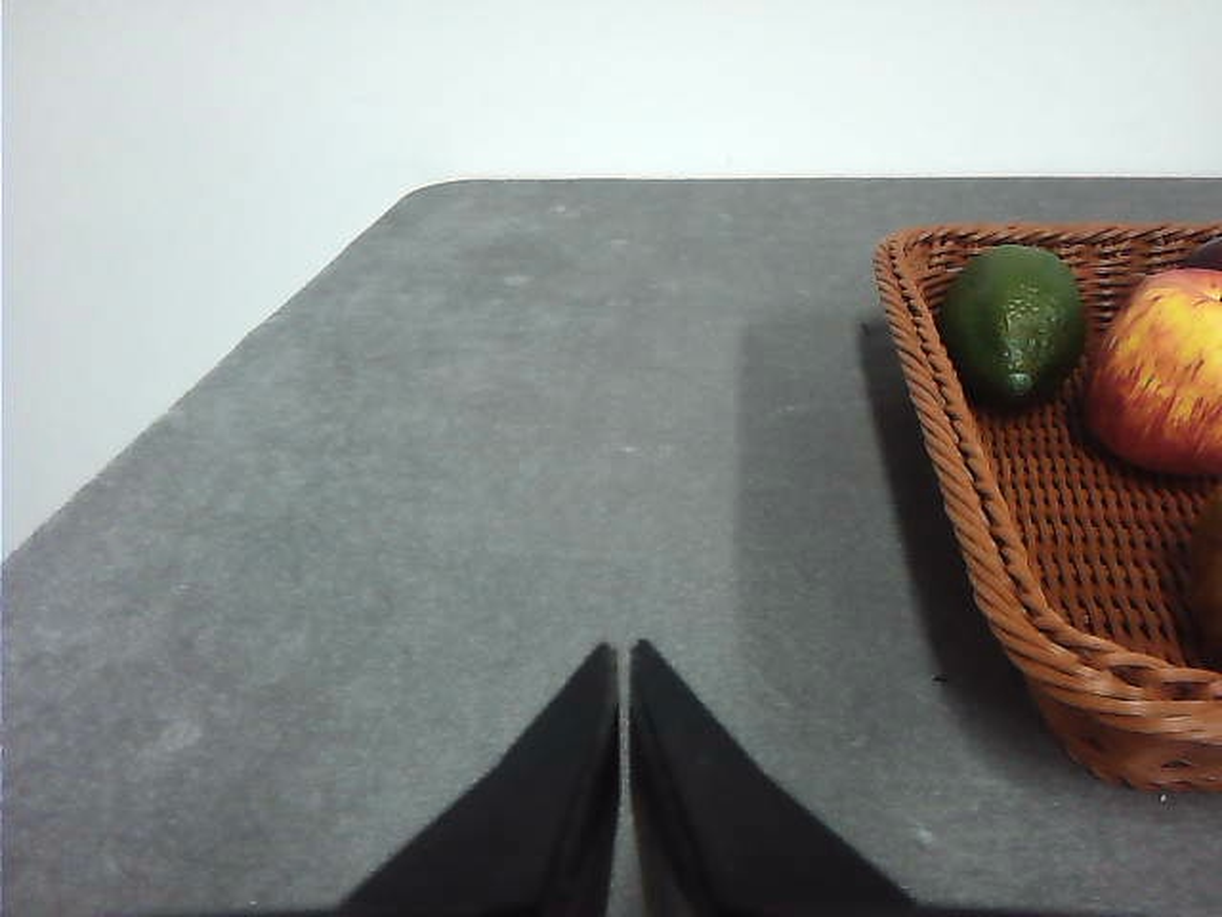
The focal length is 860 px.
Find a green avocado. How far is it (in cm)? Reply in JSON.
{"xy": [1012, 310], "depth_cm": 34.5}
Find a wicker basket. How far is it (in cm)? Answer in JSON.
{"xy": [1072, 535], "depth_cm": 30.1}
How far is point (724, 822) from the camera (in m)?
0.078
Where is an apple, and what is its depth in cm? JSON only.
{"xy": [1156, 367], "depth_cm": 29.7}
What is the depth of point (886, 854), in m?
0.219
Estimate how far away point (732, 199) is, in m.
0.658
